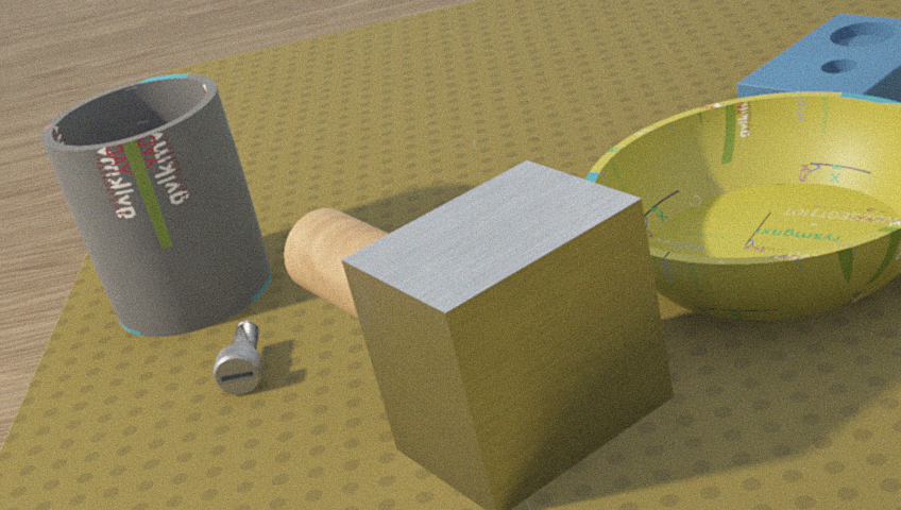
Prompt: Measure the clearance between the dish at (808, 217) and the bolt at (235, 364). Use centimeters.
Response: 13.9

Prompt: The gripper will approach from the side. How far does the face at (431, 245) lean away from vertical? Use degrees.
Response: 90

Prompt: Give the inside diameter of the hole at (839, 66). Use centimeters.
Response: 1.6

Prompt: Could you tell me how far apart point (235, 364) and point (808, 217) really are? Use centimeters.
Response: 23.9

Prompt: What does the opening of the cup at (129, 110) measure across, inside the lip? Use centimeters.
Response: 6.8

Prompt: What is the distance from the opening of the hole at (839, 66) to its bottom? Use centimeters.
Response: 0.6

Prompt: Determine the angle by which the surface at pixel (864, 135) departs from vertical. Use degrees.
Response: 25

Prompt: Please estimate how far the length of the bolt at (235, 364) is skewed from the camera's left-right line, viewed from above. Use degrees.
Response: 89

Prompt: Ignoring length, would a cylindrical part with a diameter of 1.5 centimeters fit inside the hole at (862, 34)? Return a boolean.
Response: true

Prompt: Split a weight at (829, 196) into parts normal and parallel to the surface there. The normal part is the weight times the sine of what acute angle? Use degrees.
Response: 90

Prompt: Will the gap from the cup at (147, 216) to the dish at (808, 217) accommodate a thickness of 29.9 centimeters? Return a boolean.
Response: false

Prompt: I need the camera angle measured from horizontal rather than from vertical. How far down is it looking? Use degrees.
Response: 28

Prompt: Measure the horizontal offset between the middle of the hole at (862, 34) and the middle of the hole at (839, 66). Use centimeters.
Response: 3.8

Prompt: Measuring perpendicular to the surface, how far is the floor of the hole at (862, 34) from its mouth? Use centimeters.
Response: 0.6

